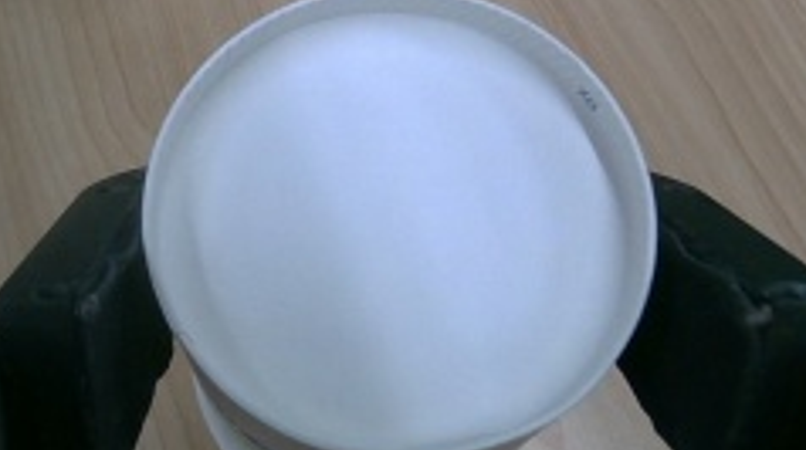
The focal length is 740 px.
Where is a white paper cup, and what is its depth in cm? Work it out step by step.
Position in the image: (401, 201)
Edge pixels: (176, 333), (638, 155)
Span in the image = √((638 - 176)² + (333 - 155)²) = 495 px
True span ≈ 5.3 cm
Distance from the camera = focal length × true span / span in the image = 740 × 5.3 / 495 = 7.9 cm
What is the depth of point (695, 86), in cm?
28.1
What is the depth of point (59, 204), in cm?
27.0
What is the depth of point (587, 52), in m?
0.288
